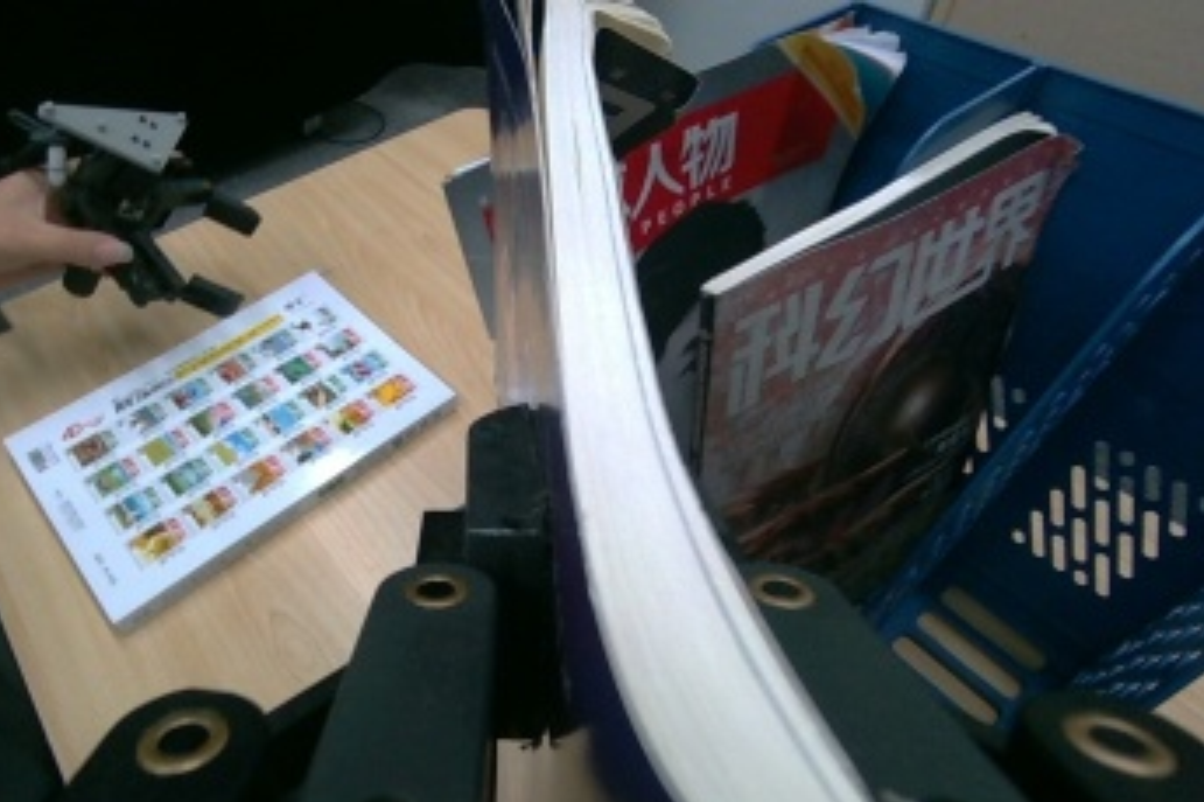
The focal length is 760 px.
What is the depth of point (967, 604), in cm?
43.6
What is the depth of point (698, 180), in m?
0.33
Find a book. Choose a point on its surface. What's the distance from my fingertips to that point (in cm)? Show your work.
Where the fingertips would meet: at (554, 464), depth ≈ 11.2 cm
Book: at (190, 453), depth ≈ 51.2 cm
Ahead = object depth - fingertip depth = 51.2 - 11.2 = 40.0 cm
Right of the fingertips ≈ -21.3 cm
Down from the fingertips ≈ 1.6 cm
Straight-line distance = √(ahead² + right² + down²) = √(40.0² + (-21.3)² + 1.6²) = 45.3 cm
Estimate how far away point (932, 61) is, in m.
0.32
